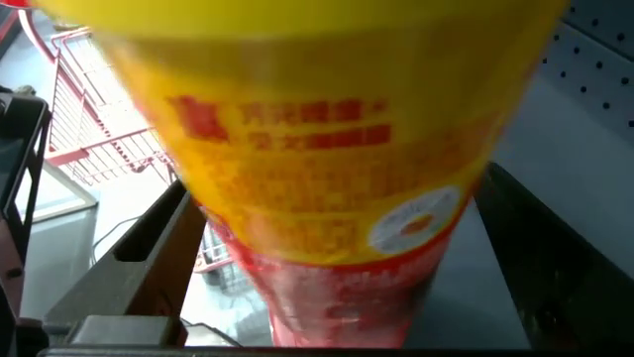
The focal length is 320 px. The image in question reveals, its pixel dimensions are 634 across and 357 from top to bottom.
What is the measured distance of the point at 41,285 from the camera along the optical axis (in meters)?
1.25

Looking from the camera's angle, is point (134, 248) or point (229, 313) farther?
point (229, 313)

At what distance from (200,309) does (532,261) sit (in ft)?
3.91

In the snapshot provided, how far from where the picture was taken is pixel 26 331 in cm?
35.4

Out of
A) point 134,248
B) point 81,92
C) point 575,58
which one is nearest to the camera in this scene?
point 134,248

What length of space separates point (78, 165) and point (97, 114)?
29.3 cm

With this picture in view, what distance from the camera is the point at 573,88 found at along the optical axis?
0.954 ft

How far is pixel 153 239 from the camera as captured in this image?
0.281ft

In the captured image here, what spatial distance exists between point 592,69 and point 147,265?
1.145ft

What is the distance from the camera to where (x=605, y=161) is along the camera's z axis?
0.819ft

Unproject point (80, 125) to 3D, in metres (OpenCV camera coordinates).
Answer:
(-0.585, -0.131, 0.814)

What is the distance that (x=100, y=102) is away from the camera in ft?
3.07

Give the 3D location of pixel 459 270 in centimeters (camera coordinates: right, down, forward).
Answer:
(9.2, 5.9, 21.0)

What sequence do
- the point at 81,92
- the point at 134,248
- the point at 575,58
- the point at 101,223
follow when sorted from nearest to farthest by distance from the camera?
1. the point at 134,248
2. the point at 575,58
3. the point at 81,92
4. the point at 101,223

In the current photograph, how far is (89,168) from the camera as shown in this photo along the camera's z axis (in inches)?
27.90

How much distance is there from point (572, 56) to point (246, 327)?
3.486 ft

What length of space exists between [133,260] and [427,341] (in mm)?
171

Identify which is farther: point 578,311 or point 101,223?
point 101,223

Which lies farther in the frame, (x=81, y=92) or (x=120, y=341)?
(x=81, y=92)

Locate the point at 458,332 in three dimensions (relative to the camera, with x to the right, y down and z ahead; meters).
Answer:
(0.082, 0.089, 0.189)

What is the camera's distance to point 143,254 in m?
0.08

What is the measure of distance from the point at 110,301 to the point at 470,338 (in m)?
0.19

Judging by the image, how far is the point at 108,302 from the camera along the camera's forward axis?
0.07m
